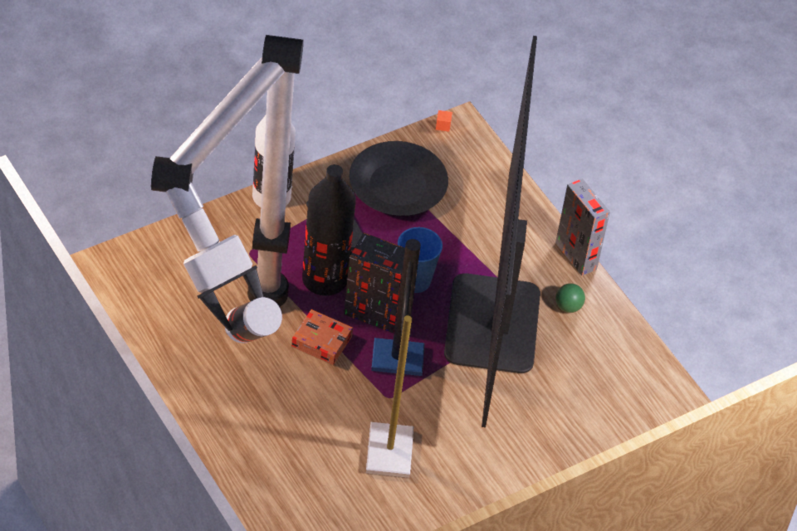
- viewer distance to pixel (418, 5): 20.2 feet.
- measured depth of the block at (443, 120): 16.2 feet.
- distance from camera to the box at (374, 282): 14.8 feet.
